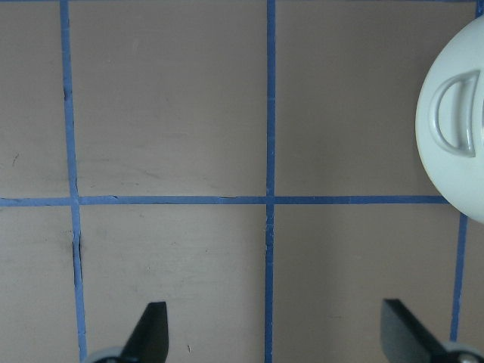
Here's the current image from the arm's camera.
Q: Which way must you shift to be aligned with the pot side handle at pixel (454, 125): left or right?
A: Looks like right.
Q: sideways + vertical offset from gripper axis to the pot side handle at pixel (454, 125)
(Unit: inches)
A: Go 7.0 in right and 3.6 in up.
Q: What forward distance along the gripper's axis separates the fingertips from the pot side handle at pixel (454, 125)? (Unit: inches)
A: It's 6.4 in.
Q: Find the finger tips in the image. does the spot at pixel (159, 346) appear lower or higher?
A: The spot at pixel (159, 346) is lower in the image.
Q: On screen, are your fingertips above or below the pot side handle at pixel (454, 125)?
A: The fingertips appear below the pot side handle at pixel (454, 125) in the photo.
